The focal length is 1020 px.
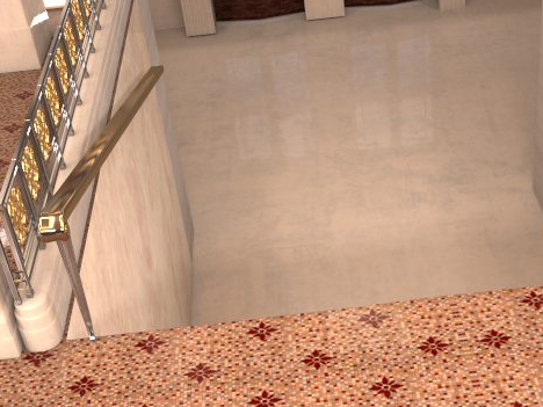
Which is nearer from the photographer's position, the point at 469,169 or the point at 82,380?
the point at 82,380

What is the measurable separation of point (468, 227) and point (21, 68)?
16.9 feet

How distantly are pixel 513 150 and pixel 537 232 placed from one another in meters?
1.88

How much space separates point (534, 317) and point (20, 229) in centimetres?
259

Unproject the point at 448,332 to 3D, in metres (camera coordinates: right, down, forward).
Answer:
(0.87, 0.62, 4.96)

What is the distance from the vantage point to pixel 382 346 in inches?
194

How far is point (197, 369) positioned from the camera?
16.2 feet

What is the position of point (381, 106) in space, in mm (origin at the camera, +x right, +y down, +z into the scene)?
(1479, -1283, 14084)

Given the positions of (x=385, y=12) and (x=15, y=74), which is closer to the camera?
(x=15, y=74)

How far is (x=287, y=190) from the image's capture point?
40.7 ft

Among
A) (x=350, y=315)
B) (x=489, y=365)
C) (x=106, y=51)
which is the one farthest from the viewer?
(x=106, y=51)

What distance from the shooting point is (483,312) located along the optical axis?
506 centimetres

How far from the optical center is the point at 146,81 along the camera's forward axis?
8.49 metres

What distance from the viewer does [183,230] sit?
10.8m

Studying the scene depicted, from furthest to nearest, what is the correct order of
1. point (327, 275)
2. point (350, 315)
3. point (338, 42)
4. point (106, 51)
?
point (338, 42)
point (327, 275)
point (106, 51)
point (350, 315)

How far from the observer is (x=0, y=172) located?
6979 millimetres

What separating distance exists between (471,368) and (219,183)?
8.26m

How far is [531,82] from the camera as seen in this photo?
14.2 meters

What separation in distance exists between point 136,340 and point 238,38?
11898 mm

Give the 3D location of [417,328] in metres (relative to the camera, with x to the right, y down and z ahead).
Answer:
(0.72, 0.61, 5.01)

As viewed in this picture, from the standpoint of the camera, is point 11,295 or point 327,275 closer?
point 11,295

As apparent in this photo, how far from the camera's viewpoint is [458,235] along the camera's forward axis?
36.6 feet

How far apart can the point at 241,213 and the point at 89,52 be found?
15.1 ft
